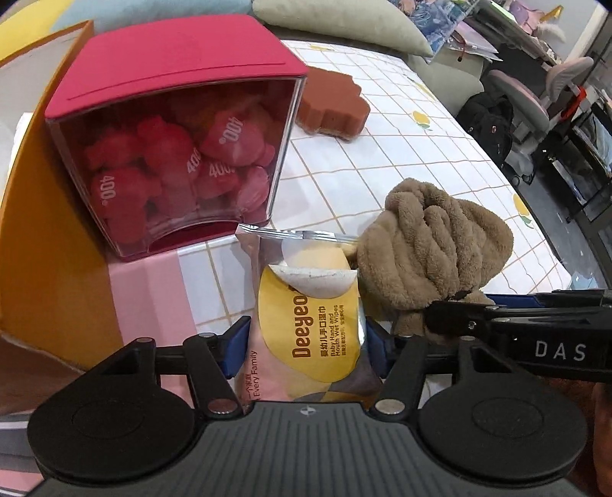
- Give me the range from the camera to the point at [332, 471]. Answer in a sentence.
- I'd say 4.2 cm.
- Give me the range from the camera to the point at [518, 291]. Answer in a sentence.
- I'd say 23.1 cm.
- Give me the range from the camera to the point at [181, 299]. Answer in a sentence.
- I'd say 16.1 cm.
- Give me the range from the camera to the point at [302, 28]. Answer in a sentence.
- I'd say 42.1 cm.
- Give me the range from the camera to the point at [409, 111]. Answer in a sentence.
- I'd say 35.2 cm.
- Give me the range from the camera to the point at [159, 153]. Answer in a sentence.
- I'd say 11.6 cm.
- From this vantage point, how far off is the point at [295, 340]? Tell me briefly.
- Depth: 12.3 cm.
